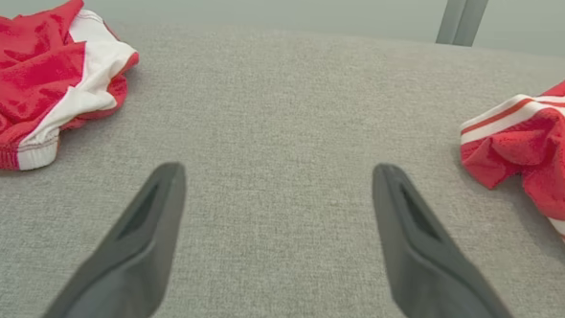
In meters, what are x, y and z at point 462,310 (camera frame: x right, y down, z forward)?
(0.028, 0.024, 0.074)

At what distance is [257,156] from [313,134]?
0.04 m

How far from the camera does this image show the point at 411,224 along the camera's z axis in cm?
9.1

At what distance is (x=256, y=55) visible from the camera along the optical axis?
40.4 cm

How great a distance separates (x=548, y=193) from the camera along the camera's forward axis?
255 mm

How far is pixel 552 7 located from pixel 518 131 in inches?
21.23

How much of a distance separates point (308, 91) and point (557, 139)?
17.0 cm

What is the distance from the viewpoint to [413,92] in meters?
0.37

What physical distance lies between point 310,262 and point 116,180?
0.384 ft

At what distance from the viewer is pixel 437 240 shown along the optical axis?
8.7cm

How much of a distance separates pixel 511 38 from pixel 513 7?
49mm

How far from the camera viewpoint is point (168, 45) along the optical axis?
40.6 cm

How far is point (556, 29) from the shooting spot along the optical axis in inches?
27.82

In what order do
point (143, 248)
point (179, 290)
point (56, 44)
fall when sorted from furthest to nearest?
point (56, 44) > point (179, 290) > point (143, 248)

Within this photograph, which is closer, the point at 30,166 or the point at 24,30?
the point at 30,166

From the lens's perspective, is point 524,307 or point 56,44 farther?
point 56,44

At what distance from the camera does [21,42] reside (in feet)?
1.14

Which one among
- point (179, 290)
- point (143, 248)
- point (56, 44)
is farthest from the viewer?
point (56, 44)

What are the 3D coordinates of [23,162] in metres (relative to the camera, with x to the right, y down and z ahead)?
(-0.141, 0.002, 0.250)

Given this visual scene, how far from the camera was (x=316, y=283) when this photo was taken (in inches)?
8.75

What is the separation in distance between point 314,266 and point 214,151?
0.10 metres

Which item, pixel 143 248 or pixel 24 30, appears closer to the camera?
pixel 143 248

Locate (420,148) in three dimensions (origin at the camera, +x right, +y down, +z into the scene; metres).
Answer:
(0.089, -0.007, 0.310)
